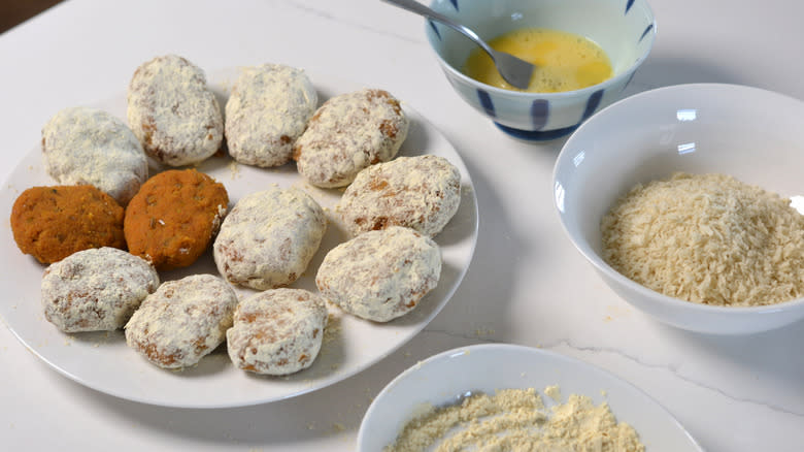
So which is further, the spot at (724,239) or the spot at (262,125)? Use a full sentence. -> As for the spot at (724,239) and the spot at (262,125), the farther away is the spot at (262,125).
The orange sweet potato croquette at (65,221) closer than the spot at (422,92)? -> yep
Please estimate how far the beaten egg at (547,60) lies from the orange sweet potato croquette at (65,221). Give it in m. Use a full sentence. -> Measured point to point, the beaten egg at (547,60) and the orange sweet potato croquette at (65,221) are 0.288 m apart.
is the beaten egg nearer to camera compared to the spot at (186,356) -> nope
what's the real distance the spot at (422,92) to the spot at (262,125)
Give it in m. Use a full sentence. -> The straight-line distance between the spot at (422,92) and the spot at (262,125) is 0.117 m.
